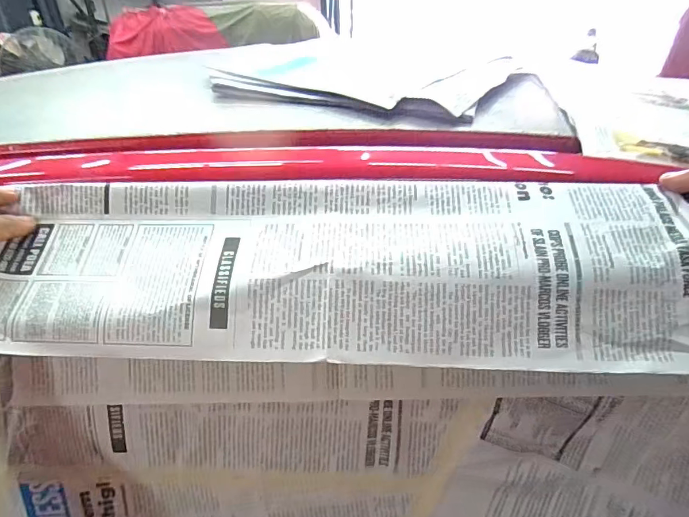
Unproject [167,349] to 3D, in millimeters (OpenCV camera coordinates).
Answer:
(-115, 59, 278)

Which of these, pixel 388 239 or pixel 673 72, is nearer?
pixel 388 239

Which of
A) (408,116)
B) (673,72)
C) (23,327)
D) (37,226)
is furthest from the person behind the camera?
(673,72)

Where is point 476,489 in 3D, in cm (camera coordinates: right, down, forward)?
(10.7, 18.9, 35.0)

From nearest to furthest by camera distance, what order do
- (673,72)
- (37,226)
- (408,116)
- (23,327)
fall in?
(23,327) < (37,226) < (408,116) < (673,72)

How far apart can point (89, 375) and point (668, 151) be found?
0.51 meters

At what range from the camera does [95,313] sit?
281mm

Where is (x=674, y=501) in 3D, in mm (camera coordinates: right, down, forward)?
(266, 197, 351)

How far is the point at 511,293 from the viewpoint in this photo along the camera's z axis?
285 mm

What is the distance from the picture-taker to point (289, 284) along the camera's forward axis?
0.29 m

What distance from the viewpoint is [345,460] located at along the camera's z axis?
0.35 metres

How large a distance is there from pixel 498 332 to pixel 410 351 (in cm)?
5.8

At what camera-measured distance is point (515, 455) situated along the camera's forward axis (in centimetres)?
34.7

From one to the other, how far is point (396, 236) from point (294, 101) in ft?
0.73

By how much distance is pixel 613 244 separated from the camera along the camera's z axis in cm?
29.9

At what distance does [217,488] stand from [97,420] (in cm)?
11.1

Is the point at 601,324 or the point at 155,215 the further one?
the point at 155,215

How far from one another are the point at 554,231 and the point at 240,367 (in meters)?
0.25

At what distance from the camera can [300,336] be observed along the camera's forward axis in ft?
0.92

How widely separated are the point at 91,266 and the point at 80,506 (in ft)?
0.70

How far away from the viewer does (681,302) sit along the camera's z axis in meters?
0.28

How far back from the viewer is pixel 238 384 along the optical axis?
1.087 feet

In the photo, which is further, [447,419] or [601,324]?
[447,419]
